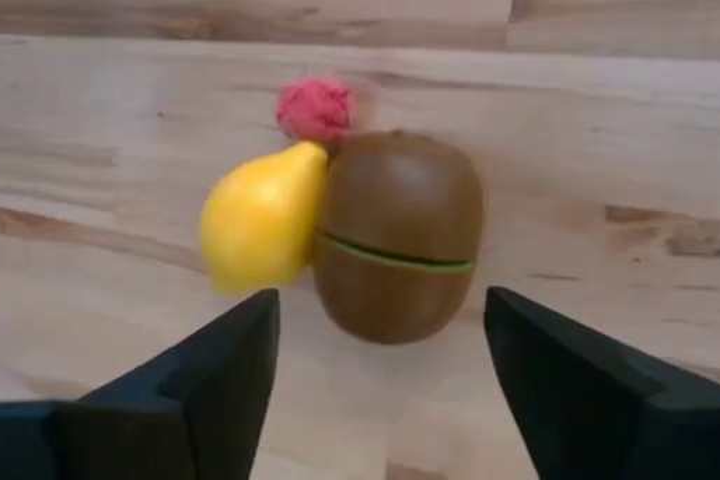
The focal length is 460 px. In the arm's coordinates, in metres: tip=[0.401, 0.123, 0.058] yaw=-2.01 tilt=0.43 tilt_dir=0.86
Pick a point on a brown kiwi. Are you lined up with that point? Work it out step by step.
Brown kiwi: pixel (395, 235)
Going straight down, the gripper lands at: (408, 283)
Gap right in the picture ≈ -0.004 m
Gap up in the picture ≈ 0.014 m
Picture right, in the arm's axes = (cos(yaw), sin(yaw)) = (cos(-2.01), sin(-2.01)) = (-0.425, -0.905)
Picture up, in the arm's axes = (-sin(yaw), cos(yaw)) = (0.905, -0.425)
Move = gap right × picture right + gap up × picture up = -0.004 × (-0.425, -0.905) + 0.014 × (0.905, -0.425) = (0.014, -0.002) m
New position = tip + move = (0.401, 0.123) + (0.014, -0.002) = (0.415, 0.121) m
Length of the move = √(0.014² + (-0.002)²) = 0.014 m
Lined up (within 0.02 m)? 0.014 < 0.02, so yes
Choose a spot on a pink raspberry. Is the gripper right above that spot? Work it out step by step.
Pink raspberry: pixel (314, 109)
Going straight down, the gripper lands at: (408, 283)
Gap right in the picture ≈ -0.040 m
Gap up in the picture ≈ 0.046 m
Picture right, in the arm's axes = (cos(yaw), sin(yaw)) = (cos(-2.01), sin(-2.01)) = (-0.425, -0.905)
Picture up, in the arm's axes = (-sin(yaw), cos(yaw)) = (0.905, -0.425)
Move = gap right × picture right + gap up × picture up = -0.040 × (-0.425, -0.905) + 0.046 × (0.905, -0.425) = (0.059, 0.017) m
New position = tip + move = (0.401, 0.123) + (0.059, 0.017) = (0.460, 0.140) m
Length of the move = √(0.059² + 0.017²) = 0.061 m
Lined up (within 0.02 m)? 0.061 ≥ 0.02, so no
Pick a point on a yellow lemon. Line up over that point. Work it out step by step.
Yellow lemon: pixel (261, 217)
Going straight down, the gripper lands at: (408, 283)
Gap right in the picture ≈ -0.051 m
Gap up in the picture ≈ 0.012 m
Picture right, in the arm's axes = (cos(yaw), sin(yaw)) = (cos(-2.01), sin(-2.01)) = (-0.425, -0.905)
Picture up, in the arm's axes = (-sin(yaw), cos(yaw)) = (0.905, -0.425)
Move = gap right × picture right + gap up × picture up = -0.051 × (-0.425, -0.905) + 0.012 × (0.905, -0.425) = (0.033, 0.041) m
New position = tip + move = (0.401, 0.123) + (0.033, 0.041) = (0.434, 0.164) m
Length of the move = √(0.033² + 0.041²) = 0.053 m
Lined up already (within 0.02 m)? 0.053 ≥ 0.02, so no
